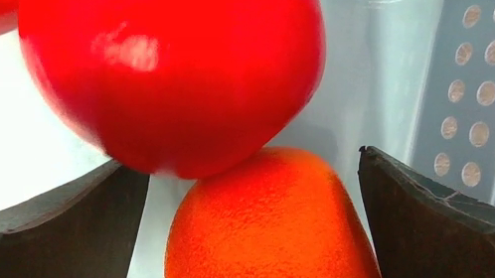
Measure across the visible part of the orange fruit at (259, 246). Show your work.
Actual size ≈ 5.7 cm
Opposite edges: (167, 246), (370, 246)
Size in pixels = 370 - 167 = 203 px
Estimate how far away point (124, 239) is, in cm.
12.2
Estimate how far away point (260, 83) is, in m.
0.086
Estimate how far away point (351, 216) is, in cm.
11.0
